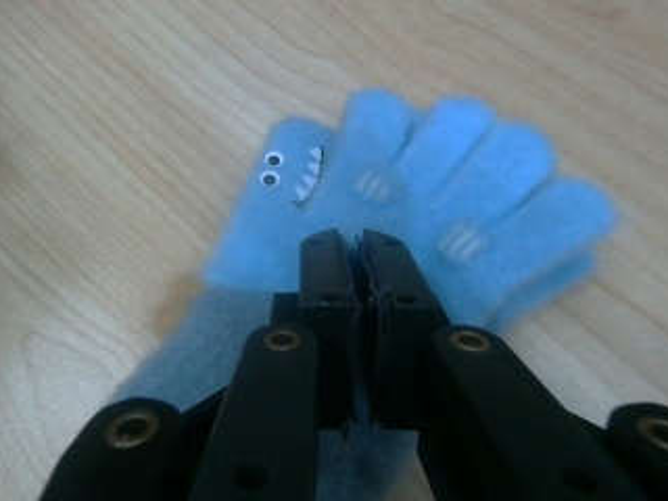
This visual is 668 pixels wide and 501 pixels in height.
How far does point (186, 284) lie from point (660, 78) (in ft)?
0.582

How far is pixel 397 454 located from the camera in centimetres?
9.2

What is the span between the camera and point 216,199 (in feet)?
0.457

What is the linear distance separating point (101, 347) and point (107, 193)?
48 mm

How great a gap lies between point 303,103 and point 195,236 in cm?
5.9

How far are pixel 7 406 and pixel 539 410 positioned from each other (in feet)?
0.422

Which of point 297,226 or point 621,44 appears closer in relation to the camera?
point 297,226

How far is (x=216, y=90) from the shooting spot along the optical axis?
0.154 meters

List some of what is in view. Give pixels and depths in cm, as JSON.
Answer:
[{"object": "tabletop", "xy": [28, 209], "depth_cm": 13.5}, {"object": "fuzzy blue glove", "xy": [406, 197], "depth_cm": 12.0}]

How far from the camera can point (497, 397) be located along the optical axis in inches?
2.41

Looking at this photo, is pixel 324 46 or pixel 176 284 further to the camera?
pixel 324 46

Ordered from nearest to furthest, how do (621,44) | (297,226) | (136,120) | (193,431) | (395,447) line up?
1. (193,431)
2. (395,447)
3. (297,226)
4. (136,120)
5. (621,44)

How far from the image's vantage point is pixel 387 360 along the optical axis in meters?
0.079

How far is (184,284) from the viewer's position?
129 mm

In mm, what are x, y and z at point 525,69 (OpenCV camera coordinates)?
(68, -64, 165)

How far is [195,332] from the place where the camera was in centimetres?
10.3

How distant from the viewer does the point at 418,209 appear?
11.7cm

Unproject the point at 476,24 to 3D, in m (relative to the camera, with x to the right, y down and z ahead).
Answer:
(0.053, -0.084, 0.172)
